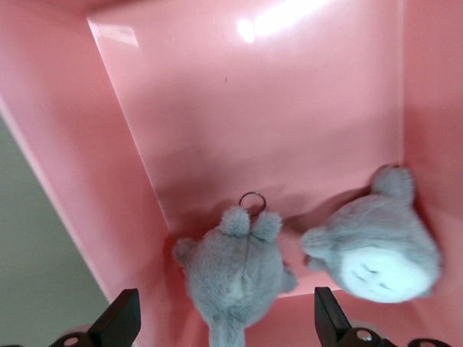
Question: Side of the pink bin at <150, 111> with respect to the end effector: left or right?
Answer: Left, I think.

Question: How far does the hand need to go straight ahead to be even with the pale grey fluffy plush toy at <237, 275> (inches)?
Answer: 2.5 in forward.

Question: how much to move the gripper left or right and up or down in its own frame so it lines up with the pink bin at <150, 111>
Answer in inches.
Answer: It's 2.6 in left and 4.3 in up.

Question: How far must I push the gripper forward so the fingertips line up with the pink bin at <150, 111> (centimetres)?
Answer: It's 8.5 cm.

